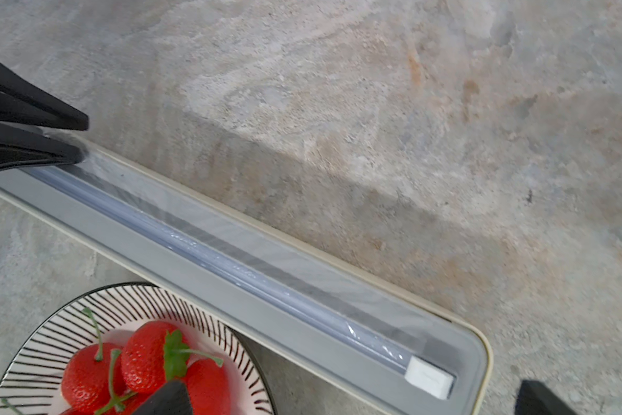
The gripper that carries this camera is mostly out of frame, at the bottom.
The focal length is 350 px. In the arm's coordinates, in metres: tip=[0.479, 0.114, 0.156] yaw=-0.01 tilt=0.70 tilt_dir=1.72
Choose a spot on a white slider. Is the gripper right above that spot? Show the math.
White slider: at (430, 376)
Going straight down, the gripper lands at: (381, 349)
Gap right in the picture ≈ 0.023 m
Gap up in the picture ≈ -0.009 m
Picture right, in the arm's axes = (cos(yaw), sin(yaw)) = (cos(-0.01), sin(-0.01)) = (1.000, -0.010)
Picture up, in the arm's axes = (-sin(yaw), cos(yaw)) = (0.010, 1.000)
Move = gap right · picture right + gap up · picture up = 0.023 · (1.000, -0.010) + (-0.009) · (0.010, 1.000) = (0.023, -0.009) m
Goal = tip + move = (0.479, 0.114) + (0.023, -0.009) = (0.502, 0.105) m
Length of the move = √(0.023² + (-0.009)²) = 0.025 m
Lined up (within 0.02 m)? 0.025 ≥ 0.02, so no
